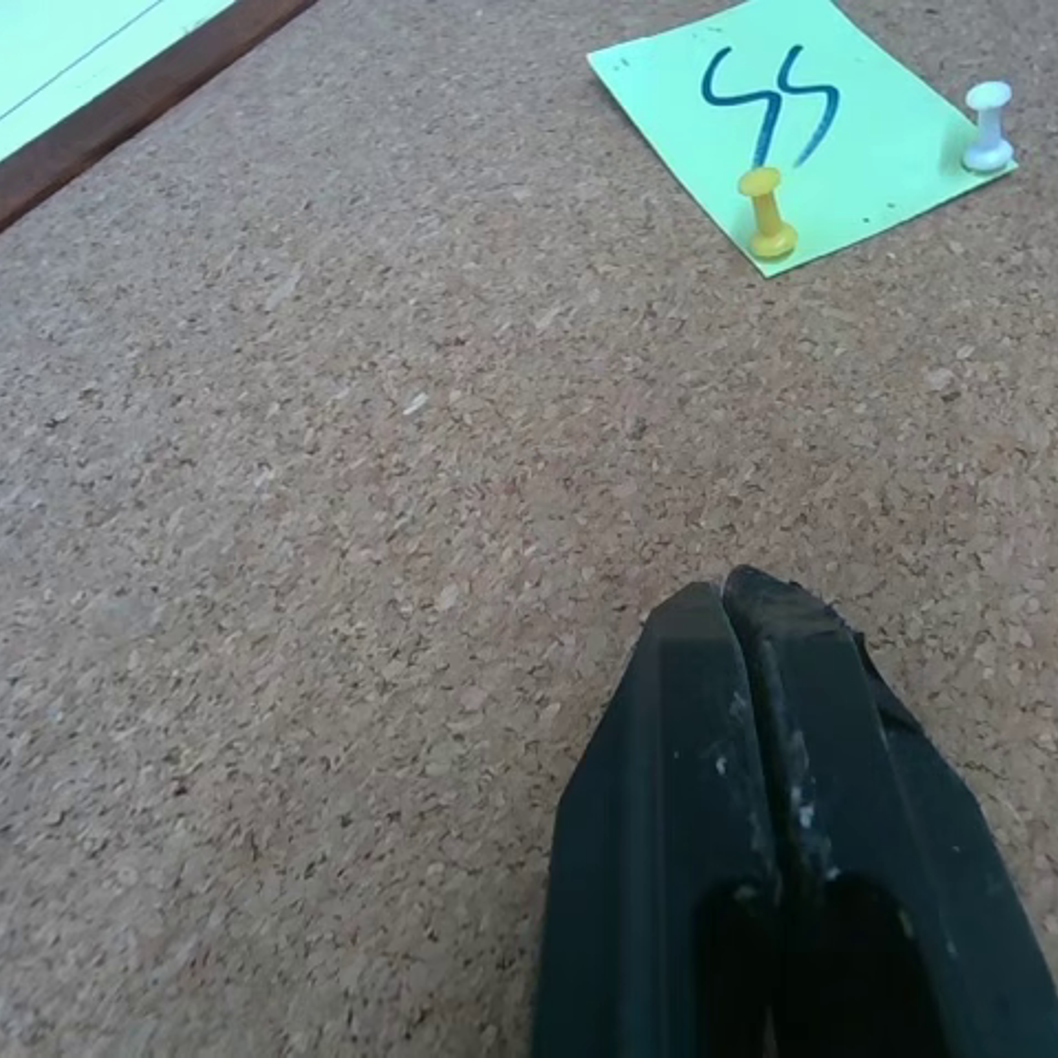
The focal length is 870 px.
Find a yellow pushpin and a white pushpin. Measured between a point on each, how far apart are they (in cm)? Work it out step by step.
Yellow pushpin: pixel (776, 236), depth ≈ 14.1 cm
White pushpin: pixel (988, 155), depth ≈ 14.8 cm
Gap across the image ≈ 4.1 cm
Depth gap = 14.8 − 14.1 = 0.7 cm
Distance = √(gap across the image² + depth gap²) = √(4.1² + 0.7²) = 4.2 cm
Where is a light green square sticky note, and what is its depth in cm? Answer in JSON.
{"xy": [865, 144], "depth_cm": 15.9}
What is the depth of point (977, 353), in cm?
12.6
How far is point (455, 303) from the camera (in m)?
0.14
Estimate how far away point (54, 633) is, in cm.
11.4
